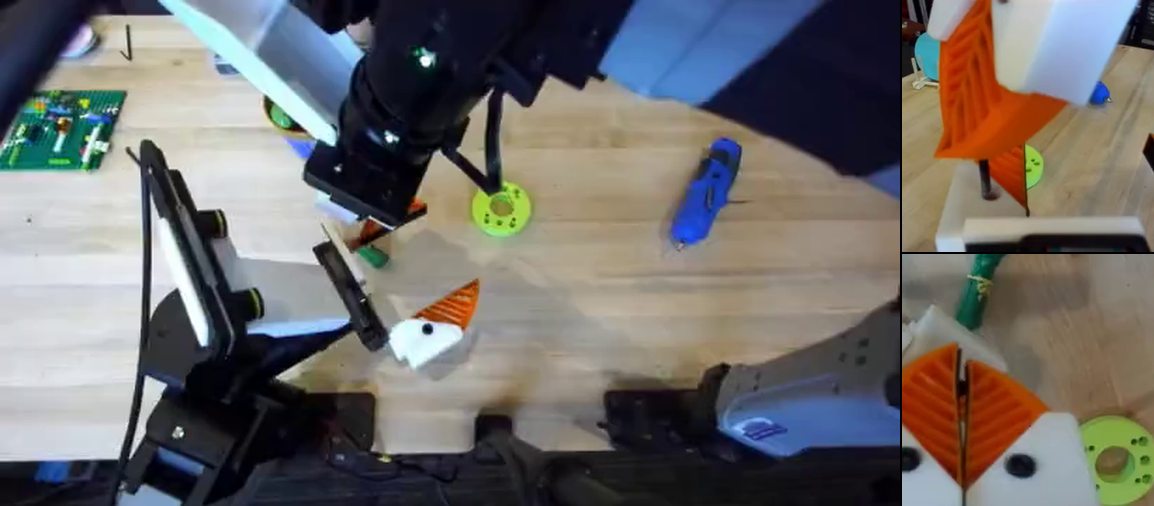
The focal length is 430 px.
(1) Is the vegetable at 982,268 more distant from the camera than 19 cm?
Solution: yes
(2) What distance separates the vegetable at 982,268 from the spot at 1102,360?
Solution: Somewhere around 15 cm.
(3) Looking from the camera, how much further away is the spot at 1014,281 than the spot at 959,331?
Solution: It's 17 cm deeper.
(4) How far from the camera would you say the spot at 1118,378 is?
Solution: Close to 43 cm.
